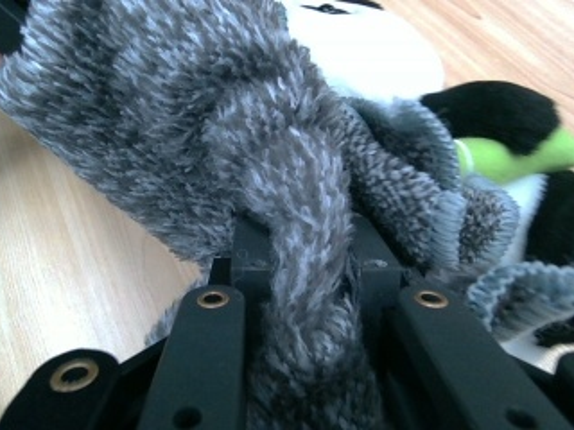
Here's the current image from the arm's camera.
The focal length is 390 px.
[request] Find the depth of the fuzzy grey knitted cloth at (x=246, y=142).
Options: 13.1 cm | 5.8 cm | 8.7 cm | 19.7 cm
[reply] 8.7 cm
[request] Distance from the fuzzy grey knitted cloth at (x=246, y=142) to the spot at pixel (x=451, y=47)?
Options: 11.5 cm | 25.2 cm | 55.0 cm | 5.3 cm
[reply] 25.2 cm
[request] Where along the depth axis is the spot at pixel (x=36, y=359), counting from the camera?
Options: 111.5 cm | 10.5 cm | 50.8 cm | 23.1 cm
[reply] 23.1 cm
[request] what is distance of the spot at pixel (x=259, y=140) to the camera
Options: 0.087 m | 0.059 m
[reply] 0.087 m
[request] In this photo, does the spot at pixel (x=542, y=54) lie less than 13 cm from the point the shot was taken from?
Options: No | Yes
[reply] No
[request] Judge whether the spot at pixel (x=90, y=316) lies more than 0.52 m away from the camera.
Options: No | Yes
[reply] No
